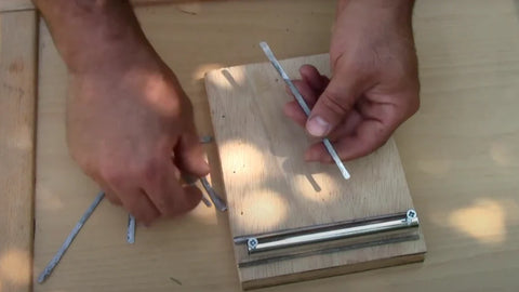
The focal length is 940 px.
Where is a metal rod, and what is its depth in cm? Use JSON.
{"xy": [331, 234], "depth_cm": 77.4}
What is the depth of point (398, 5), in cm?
79.6
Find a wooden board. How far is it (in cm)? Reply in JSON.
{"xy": [292, 180], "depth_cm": 80.1}
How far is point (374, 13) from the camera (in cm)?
78.9
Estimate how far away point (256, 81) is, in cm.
83.8
